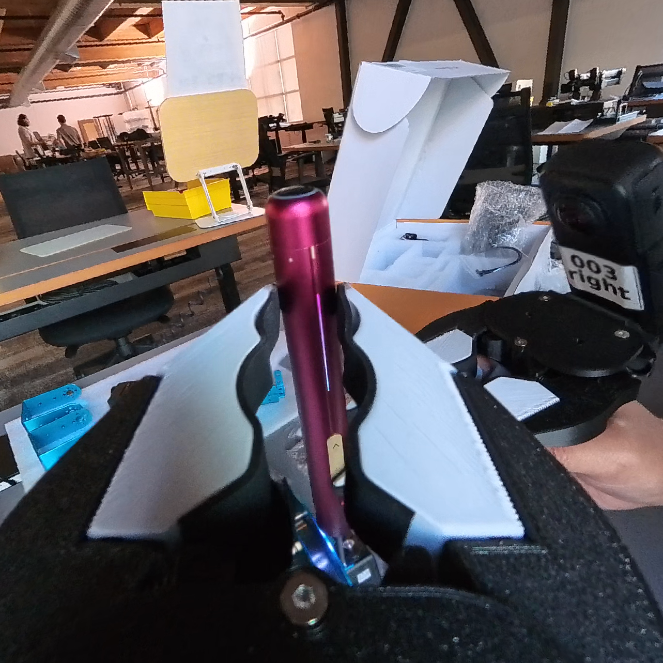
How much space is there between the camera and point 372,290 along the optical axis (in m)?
0.57

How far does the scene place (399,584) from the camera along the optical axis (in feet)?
0.18

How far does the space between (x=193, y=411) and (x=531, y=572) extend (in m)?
0.06

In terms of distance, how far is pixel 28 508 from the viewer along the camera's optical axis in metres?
0.06

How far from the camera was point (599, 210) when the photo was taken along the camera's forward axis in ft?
0.58

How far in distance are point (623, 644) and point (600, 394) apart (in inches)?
6.01

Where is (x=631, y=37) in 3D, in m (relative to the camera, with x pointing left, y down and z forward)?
(-3.432, -3.389, 4.992)

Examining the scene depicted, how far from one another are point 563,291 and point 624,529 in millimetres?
424

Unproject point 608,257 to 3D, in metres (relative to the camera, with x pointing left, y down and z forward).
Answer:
(-0.121, -0.033, 0.191)

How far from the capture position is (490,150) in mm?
2184

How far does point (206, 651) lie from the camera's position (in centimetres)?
4.6

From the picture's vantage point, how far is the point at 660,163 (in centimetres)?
16.3

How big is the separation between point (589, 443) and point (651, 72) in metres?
5.17

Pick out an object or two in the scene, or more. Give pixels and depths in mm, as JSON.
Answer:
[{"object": "open white box", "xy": [411, 176], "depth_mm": 795}, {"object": "magenta electric screwdriver", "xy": [306, 315], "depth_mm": 141}]

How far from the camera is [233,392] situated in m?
0.09
